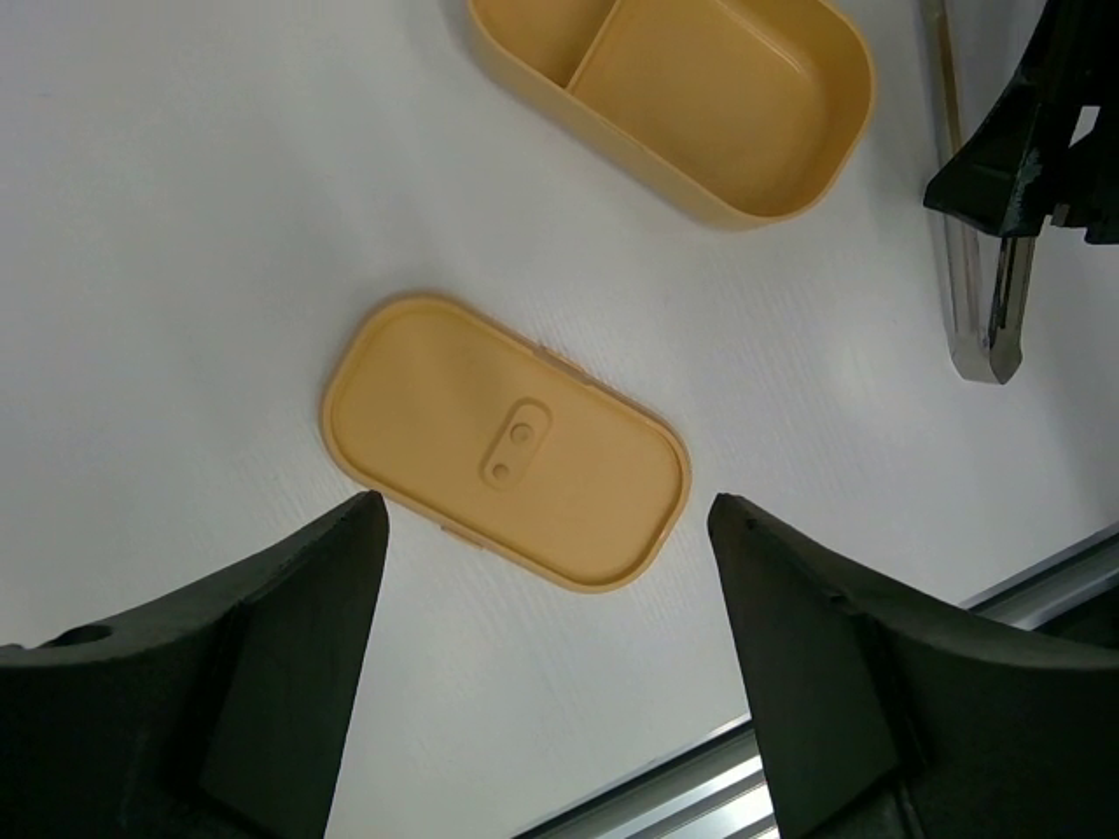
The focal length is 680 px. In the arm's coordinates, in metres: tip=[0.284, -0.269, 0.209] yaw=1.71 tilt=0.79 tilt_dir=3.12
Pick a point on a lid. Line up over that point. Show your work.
Lid: pixel (451, 415)
Going straight down, the gripper lands at: (495, 429)
Error right in the picture ≈ -0.021 m
Error up in the picture ≈ 0.007 m
Picture right, in the arm's axes = (cos(yaw), sin(yaw)) = (cos(1.71), sin(1.71)) = (-0.139, 0.990)
Picture up, in the arm's axes = (-sin(yaw), cos(yaw)) = (-0.990, -0.139)
Move = error right × picture right + error up × picture up = -0.021 × (-0.139, 0.990) + 0.007 × (-0.990, -0.139) = (-0.004, -0.022) m
New position = tip + move = (0.284, -0.269) + (-0.004, -0.022) = (0.280, -0.291) m
Length of the move = √((-0.004)² + (-0.022)²) = 0.022 m
Lined up before the move (within 0.02 m)? 0.022 ≥ 0.02, so no
